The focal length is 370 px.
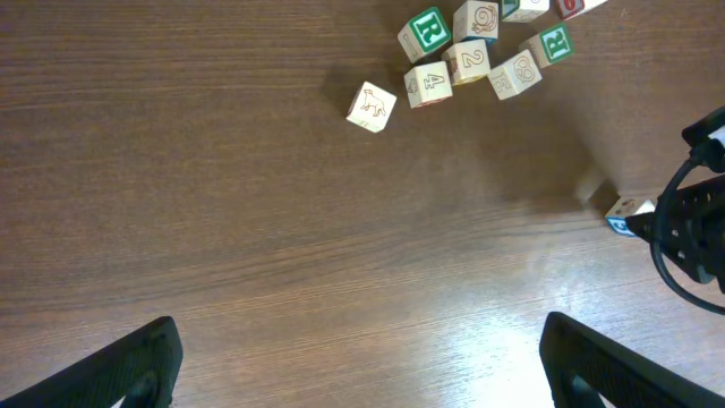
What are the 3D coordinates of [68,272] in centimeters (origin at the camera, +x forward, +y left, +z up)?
(29.2, 23.6, -5.4)

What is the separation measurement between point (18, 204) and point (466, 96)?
38.7 centimetres

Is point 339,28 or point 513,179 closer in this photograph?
point 339,28

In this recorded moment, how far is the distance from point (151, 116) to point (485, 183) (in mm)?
304

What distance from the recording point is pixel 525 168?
1.215 ft

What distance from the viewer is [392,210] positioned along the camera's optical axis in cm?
34.4

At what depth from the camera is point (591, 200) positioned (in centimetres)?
38.9

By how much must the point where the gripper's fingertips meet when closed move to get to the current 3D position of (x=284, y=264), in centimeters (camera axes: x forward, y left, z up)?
(23.2, 6.9, -1.9)

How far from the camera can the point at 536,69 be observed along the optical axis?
0.331 metres

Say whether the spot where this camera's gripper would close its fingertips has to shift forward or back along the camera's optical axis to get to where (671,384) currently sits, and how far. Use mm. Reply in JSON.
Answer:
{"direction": "back", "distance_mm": 35}

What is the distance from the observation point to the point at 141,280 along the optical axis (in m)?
0.303

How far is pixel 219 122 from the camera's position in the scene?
30.8 centimetres

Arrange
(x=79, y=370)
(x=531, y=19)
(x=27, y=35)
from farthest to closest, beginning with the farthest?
(x=531, y=19), (x=27, y=35), (x=79, y=370)

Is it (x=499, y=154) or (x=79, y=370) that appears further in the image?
(x=499, y=154)

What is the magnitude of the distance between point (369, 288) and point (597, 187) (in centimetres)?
26.6

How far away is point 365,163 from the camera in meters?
0.336

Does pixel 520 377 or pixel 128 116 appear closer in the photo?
pixel 128 116

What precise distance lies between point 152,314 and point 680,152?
1.852ft

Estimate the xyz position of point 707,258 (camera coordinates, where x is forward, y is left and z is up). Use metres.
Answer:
(0.276, -0.261, -0.041)

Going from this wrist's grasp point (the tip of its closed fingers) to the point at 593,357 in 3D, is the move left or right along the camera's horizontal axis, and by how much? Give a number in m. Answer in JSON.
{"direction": "right", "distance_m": 0.048}

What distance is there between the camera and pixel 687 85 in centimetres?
40.6

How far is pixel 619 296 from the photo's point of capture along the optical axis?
15.87 inches

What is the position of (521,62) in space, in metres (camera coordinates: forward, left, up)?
(0.328, -0.142, 0.127)

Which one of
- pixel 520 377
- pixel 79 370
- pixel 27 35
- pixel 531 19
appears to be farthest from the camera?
pixel 520 377

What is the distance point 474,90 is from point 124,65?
305 millimetres

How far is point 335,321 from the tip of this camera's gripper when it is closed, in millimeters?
256

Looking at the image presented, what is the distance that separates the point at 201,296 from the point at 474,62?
1.018 feet
